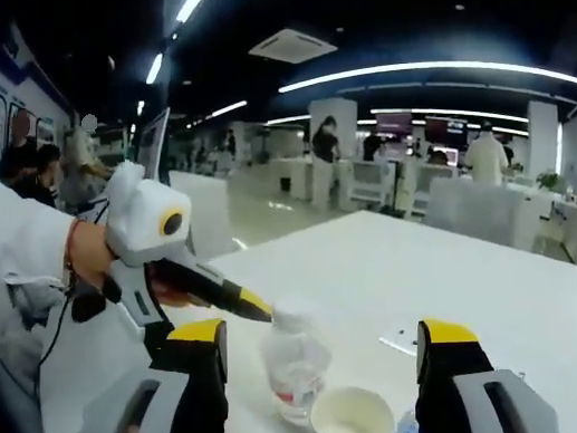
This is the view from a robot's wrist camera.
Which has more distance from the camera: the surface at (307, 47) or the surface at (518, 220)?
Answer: surface at (307, 47)
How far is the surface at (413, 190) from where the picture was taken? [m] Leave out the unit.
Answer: 2.11
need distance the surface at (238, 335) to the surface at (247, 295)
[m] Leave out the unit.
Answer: 0.16
